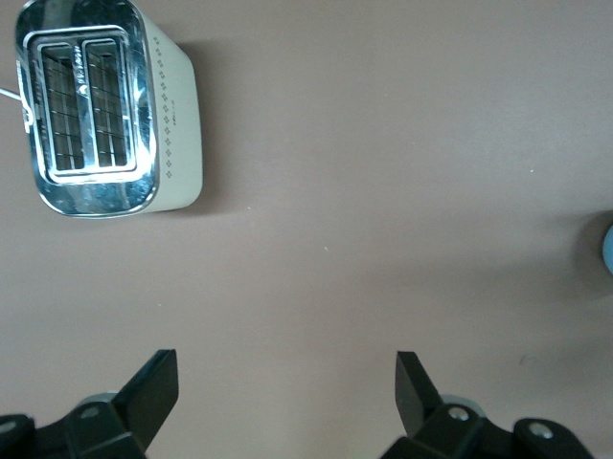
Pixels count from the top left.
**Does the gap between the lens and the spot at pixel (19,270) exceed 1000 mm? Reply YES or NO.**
NO

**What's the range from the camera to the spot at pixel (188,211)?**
The camera is 608 mm from the spot at pixel (188,211).

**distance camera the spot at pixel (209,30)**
Its depth is about 575 mm.

